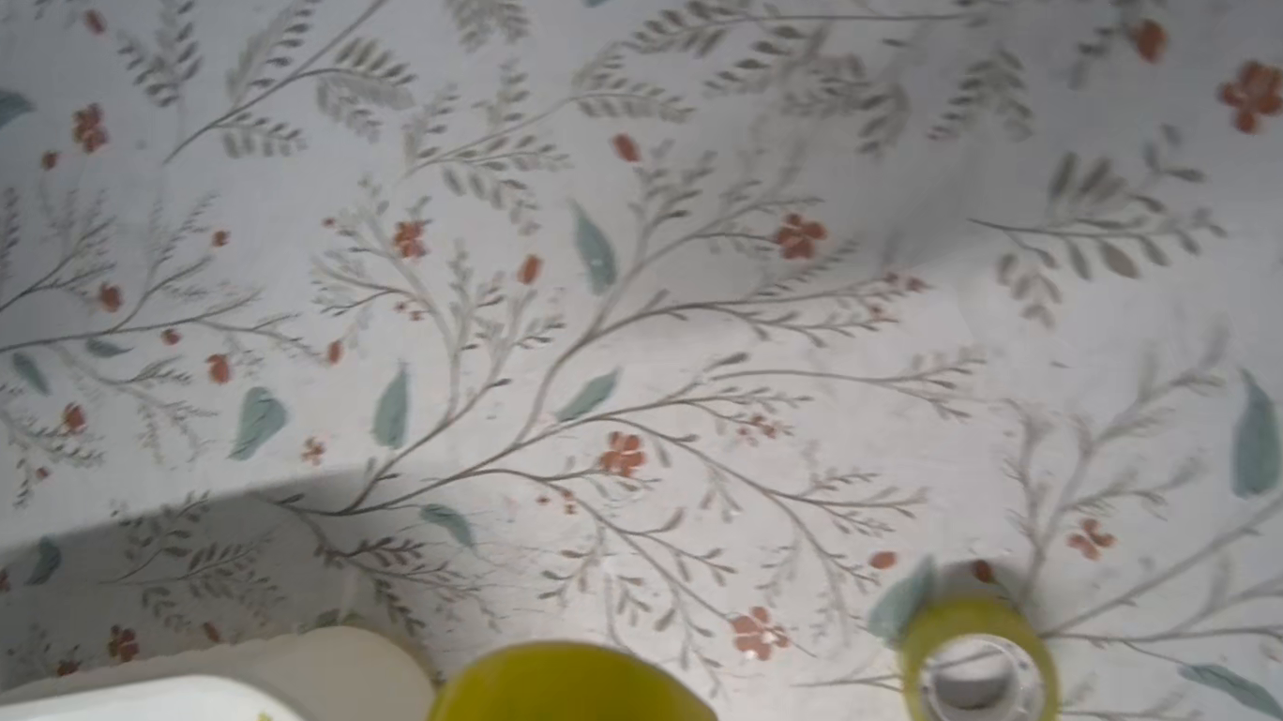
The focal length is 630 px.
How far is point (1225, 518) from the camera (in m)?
0.191
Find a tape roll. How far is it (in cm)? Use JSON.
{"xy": [983, 694], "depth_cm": 21.2}
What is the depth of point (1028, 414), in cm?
19.8
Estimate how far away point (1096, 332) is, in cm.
19.1
